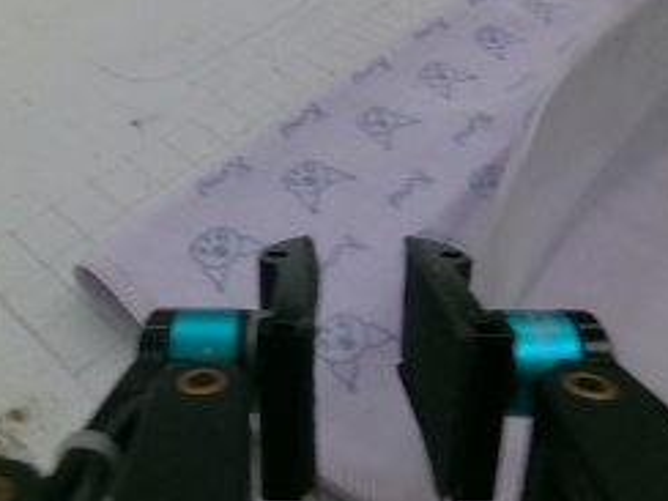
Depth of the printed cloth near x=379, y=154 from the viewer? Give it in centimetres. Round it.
Approx. 28 centimetres
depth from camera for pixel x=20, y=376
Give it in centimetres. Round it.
Approx. 19 centimetres
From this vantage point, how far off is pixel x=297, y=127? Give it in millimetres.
Approx. 287 millimetres
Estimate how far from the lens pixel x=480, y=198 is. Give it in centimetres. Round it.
Approx. 27 centimetres
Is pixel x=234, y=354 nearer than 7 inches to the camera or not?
Yes
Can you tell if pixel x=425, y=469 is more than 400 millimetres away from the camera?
No
